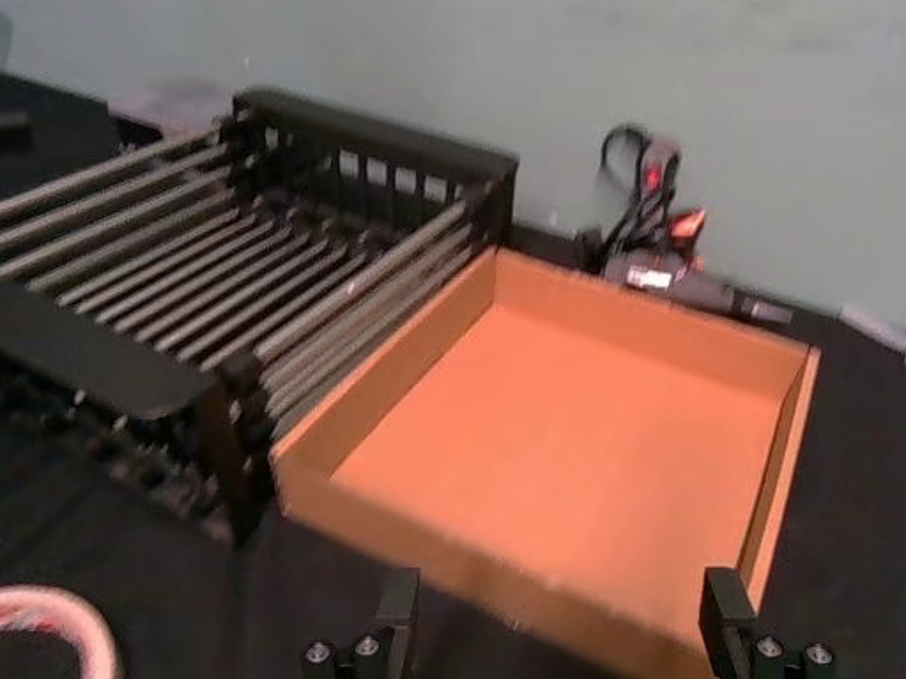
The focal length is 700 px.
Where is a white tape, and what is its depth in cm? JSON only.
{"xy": [25, 607], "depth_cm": 26.0}
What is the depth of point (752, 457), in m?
0.363
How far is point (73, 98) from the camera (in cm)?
68.9
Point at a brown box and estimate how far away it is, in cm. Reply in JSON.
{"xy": [563, 441], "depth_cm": 36.0}
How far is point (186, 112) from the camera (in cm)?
54.7
